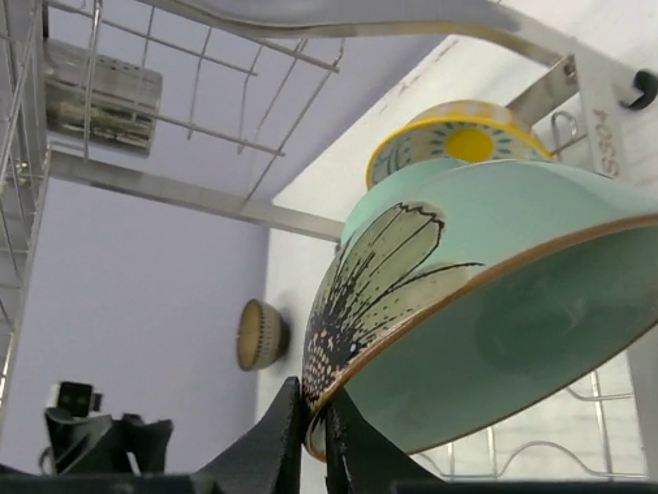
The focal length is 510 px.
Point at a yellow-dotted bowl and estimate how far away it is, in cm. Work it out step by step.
Pixel: (490, 124)
Edges: (375, 150), (529, 126)
Size in the image = sqrt((529 - 375)^2 + (150 - 126)^2) = 156 px
True size ≈ 8.9 cm
Distance from the camera = focal length * true size / size in the image = 510 * 8.9 / 156 = 29.1 cm
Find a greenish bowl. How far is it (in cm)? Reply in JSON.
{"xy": [525, 303], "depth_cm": 18.6}
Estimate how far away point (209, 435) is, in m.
0.883
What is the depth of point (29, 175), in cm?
37.3
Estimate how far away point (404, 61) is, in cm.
58.4
